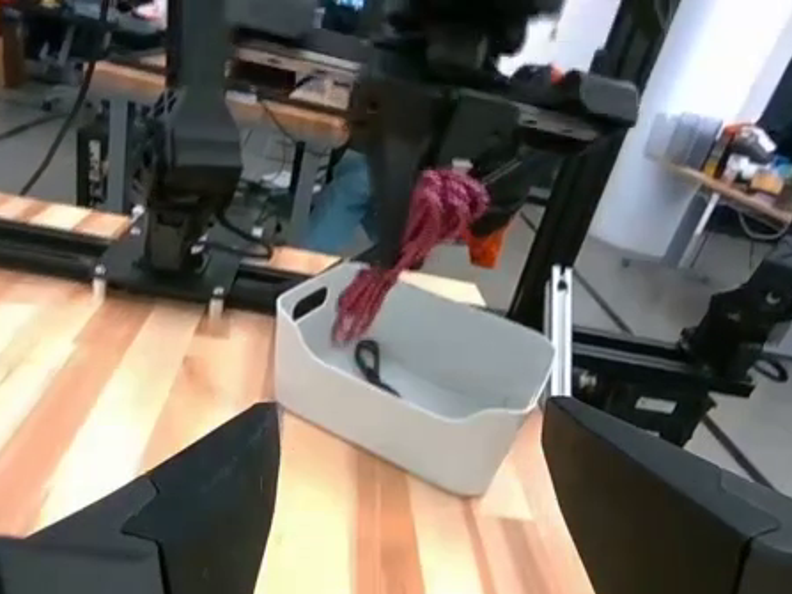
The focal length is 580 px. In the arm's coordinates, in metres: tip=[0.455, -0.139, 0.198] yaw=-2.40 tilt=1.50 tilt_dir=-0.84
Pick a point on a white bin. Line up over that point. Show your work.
White bin: pixel (424, 417)
Where the gripper would land: below the picture
Offset right in the picture ≈ 0.065 m
Offset up in the picture ≈ 0.224 m
Picture right, in the arm's axes = (cos(yaw), sin(yaw)) = (cos(-2.40), sin(-2.40)) = (-0.737, -0.675)
Picture up, in the arm's axes = (-sin(yaw), cos(yaw)) = (0.675, -0.737)
Move = offset right × picture right + offset up × picture up = 0.065 × (-0.737, -0.675) + 0.224 × (0.675, -0.737) = (0.103, -0.209) m
Goal = tip + move = (0.455, -0.139) + (0.103, -0.209) = (0.558, -0.348) m
Length of the move = √(0.103² + (-0.209)²) = 0.233 m
Lined up to begin with (within 0.02 m)? 0.233 ≥ 0.02, so no
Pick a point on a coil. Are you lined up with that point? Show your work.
Coil: pixel (438, 208)
Where the gripper would land: below the picture
Offset right in the picture ≈ 0.019 m
Offset up in the picture ≈ 0.142 m
Picture right, in the arm's axes = (cos(yaw), sin(yaw)) = (cos(-2.40), sin(-2.40)) = (-0.737, -0.675)
Picture up, in the arm's axes = (-sin(yaw), cos(yaw)) = (0.675, -0.737)
Move = offset right × picture right + offset up × picture up = 0.019 × (-0.737, -0.675) + 0.142 × (0.675, -0.737) = (0.082, -0.117) m
Goal = tip + move = (0.455, -0.139) + (0.082, -0.117) = (0.537, -0.256) m
Length of the move = √(0.082² + (-0.117)²) = 0.143 m
Lined up (within 0.02 m)? 0.143 ≥ 0.02, so no
